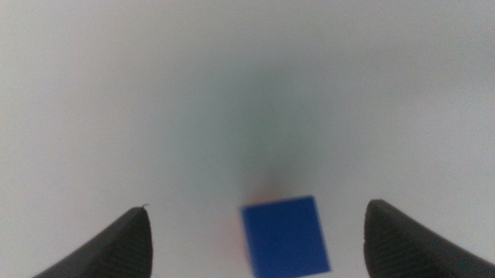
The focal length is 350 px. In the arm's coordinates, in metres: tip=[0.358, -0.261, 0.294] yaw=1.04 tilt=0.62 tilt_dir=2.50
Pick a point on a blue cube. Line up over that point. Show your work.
Blue cube: at (291, 220)
Going straight down, the gripper lands at: (239, 225)
Gap right in the picture ≈ 0.033 m
Gap up in the picture ≈ 0.002 m
Picture right, in the arm's axes = (cos(yaw), sin(yaw)) = (cos(1.04), sin(1.04)) = (0.506, 0.862)
Picture up, in the arm's axes = (-sin(yaw), cos(yaw)) = (-0.862, 0.506)
Move = gap right * picture right + gap up * picture up = 0.033 * (0.506, 0.862) + 0.002 * (-0.862, 0.506) = (0.015, 0.029) m
Goal = tip + move = (0.358, -0.261) + (0.015, 0.029) = (0.373, -0.232) m
Length of the move = sqrt(0.015^2 + 0.029^2) = 0.033 m
Lined up already (within 0.02 m)? 0.033 >= 0.02, so no
